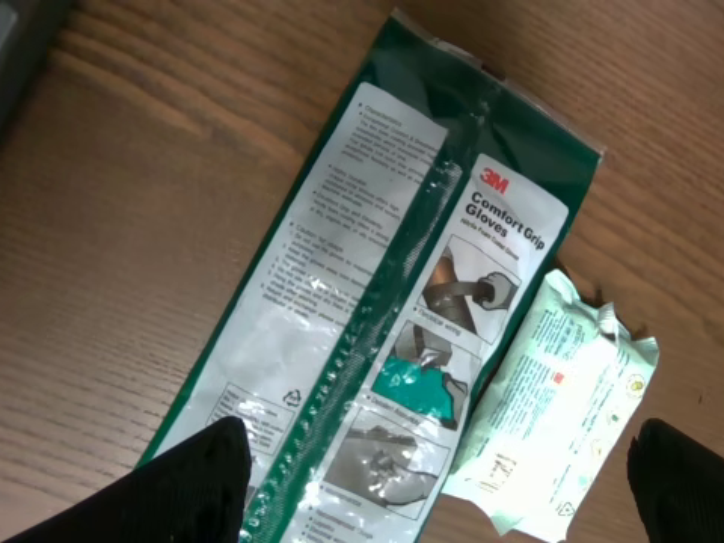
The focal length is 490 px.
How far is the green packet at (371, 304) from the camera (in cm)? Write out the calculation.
Actual span ≈ 13.2 cm
Opposite edges: (261, 244), (491, 371)
Span in pixels = sqrt((491 - 261)^2 + (371 - 244)^2) = 263 px
Distance = focal length * actual span / span in pixels = 490 * 13.2 / 263 = 24.6 cm
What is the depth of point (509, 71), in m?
0.273
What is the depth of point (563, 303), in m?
0.259
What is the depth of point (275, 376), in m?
0.230
